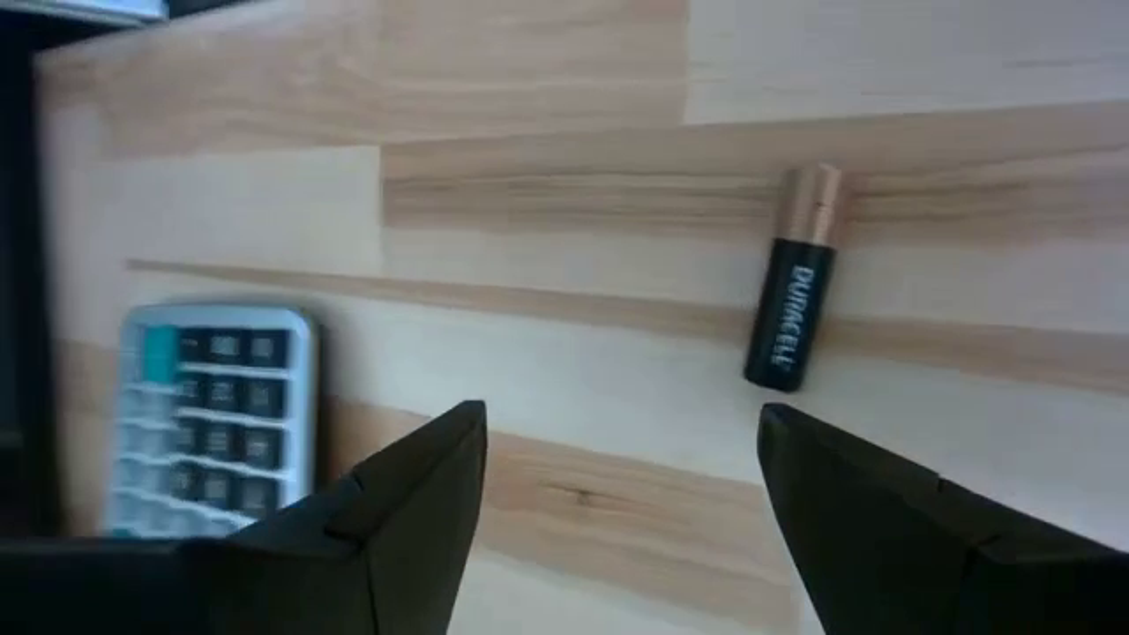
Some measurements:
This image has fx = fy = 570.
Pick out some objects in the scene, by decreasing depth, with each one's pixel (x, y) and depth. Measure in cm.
1. white calculator: [217, 403]; 20.6 cm
2. black copper battery: [808, 216]; 11.7 cm

